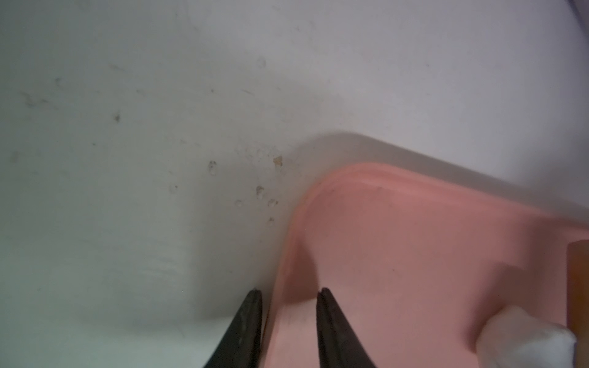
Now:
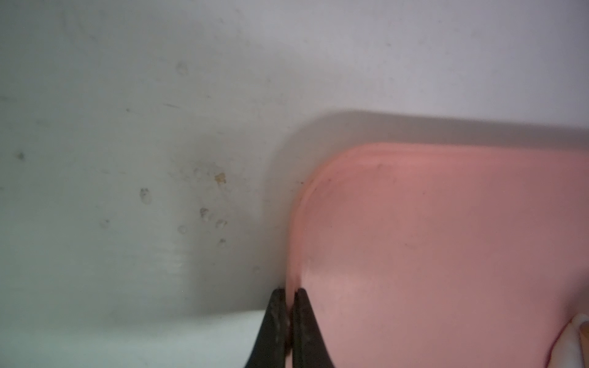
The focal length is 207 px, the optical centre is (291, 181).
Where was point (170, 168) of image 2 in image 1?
[238, 145]
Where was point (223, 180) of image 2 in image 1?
[280, 163]
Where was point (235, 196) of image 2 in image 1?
[288, 178]
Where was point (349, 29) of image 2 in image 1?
[398, 48]
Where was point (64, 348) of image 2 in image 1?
[112, 307]
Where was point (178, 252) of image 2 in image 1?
[231, 225]
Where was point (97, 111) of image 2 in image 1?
[187, 88]
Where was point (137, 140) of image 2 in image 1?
[215, 117]
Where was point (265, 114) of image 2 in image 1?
[324, 109]
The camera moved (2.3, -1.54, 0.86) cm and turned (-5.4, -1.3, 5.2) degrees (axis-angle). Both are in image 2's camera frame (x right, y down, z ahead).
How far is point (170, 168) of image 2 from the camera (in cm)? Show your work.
In image 1: (238, 145)
Lens distortion: small
Without the rotation = (238, 145) rotated by (5.4, 1.3, -5.2) degrees = (238, 130)
Shift in x = 238 - 170 = 68 px
Pixels from centre = 238 - 291 = -53 px
Depth = (focal length * move right - pixels from centre * move ahead) / shift = (207 * 2.3 - (-53) * 0.86) / 68 = (476.1 - (-45.58)) / 68 = 521.68 / 68 = 7.7 cm
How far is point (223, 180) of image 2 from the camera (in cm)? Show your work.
In image 1: (280, 163)
Lens distortion: small
Without the rotation = (280, 163) rotated by (5.4, 1.3, -5.2) degrees = (282, 144)
Shift in x = 282 - 223 = 59 px
Pixels from centre = 282 - 291 = -9 px
Depth = (focal length * move right - pixels from centre * move ahead) / shift = (207 * 2.3 - (-9) * 0.86) / 59 = (476.1 - (-7.74)) / 59 = 483.84 / 59 = 8.2 cm
